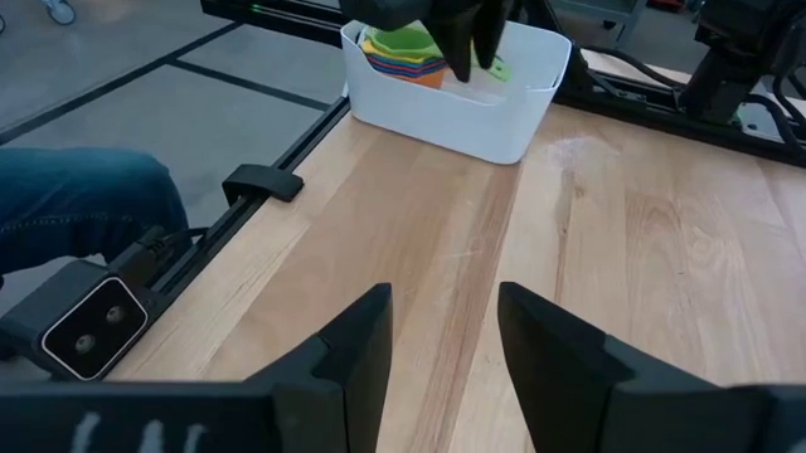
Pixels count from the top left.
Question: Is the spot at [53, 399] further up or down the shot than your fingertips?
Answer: down

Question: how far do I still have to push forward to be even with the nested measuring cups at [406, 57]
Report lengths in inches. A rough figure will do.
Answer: 12

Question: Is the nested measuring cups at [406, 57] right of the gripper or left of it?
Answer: left

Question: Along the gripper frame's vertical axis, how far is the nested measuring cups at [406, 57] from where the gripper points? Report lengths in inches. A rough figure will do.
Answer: 3 up

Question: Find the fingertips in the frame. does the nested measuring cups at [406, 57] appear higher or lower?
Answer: higher

